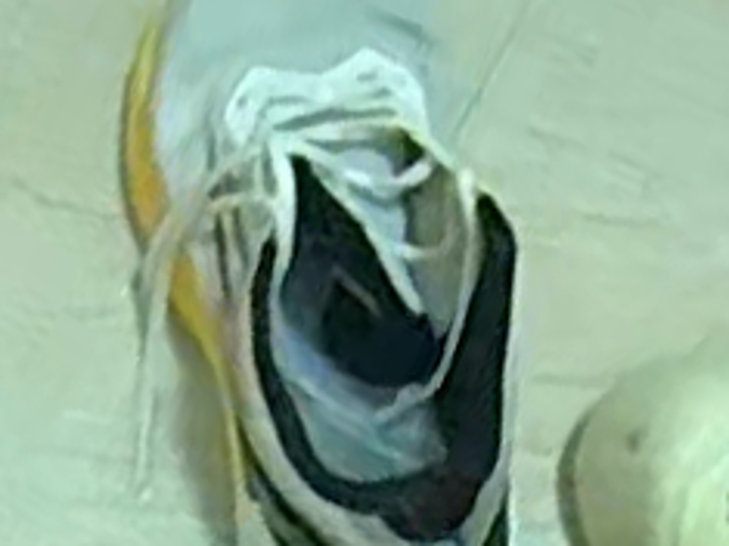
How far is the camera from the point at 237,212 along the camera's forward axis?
2.017ft

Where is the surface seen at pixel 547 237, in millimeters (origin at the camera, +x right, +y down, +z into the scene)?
(67, -13, 685)

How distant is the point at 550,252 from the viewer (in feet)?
2.243

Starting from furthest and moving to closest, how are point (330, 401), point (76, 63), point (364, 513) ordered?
point (76, 63)
point (330, 401)
point (364, 513)

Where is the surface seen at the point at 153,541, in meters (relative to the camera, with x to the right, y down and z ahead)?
(-0.072, 0.092, 0.646)

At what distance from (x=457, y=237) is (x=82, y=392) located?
0.151 meters

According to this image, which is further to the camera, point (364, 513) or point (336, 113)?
point (336, 113)

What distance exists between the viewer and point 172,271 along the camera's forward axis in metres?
0.642

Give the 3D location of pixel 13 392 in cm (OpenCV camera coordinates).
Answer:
(-12.3, 4.2, 66.1)

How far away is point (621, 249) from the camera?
2.257 ft

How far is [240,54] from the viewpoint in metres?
0.676

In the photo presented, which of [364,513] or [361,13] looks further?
[361,13]

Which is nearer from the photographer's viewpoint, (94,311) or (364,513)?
(364,513)

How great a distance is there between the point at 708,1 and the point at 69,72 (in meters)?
0.273

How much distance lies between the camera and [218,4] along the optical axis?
67.2cm

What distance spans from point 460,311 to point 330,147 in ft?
0.234

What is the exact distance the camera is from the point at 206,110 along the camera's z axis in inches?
25.44

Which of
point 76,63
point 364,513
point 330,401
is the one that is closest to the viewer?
point 364,513

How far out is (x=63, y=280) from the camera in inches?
26.69

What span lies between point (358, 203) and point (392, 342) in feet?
0.158

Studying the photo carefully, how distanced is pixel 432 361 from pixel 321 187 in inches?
2.79

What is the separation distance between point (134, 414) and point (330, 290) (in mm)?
90

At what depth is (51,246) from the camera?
2.231 ft
